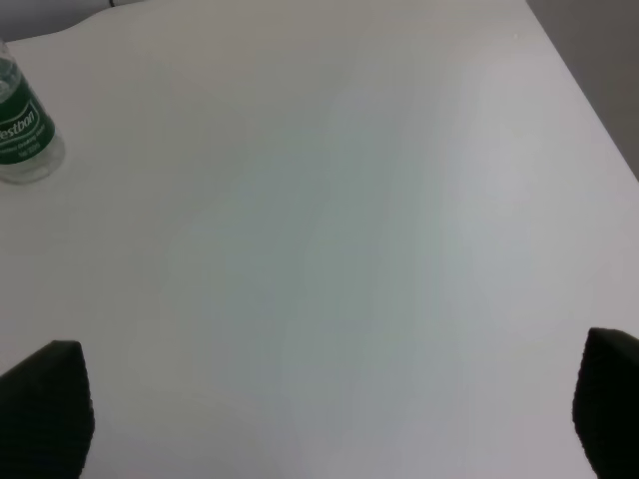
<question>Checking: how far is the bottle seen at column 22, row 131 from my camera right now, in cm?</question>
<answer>approx. 37.8 cm</answer>
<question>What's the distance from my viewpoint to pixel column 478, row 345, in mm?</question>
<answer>approx. 353 mm</answer>
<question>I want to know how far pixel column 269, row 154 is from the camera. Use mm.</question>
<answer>approx. 443 mm</answer>
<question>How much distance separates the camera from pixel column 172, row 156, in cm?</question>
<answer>approx. 43.9 cm</answer>
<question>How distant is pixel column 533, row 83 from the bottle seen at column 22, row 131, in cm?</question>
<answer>approx. 38.1 cm</answer>
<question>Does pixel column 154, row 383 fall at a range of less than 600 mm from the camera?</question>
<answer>yes</answer>
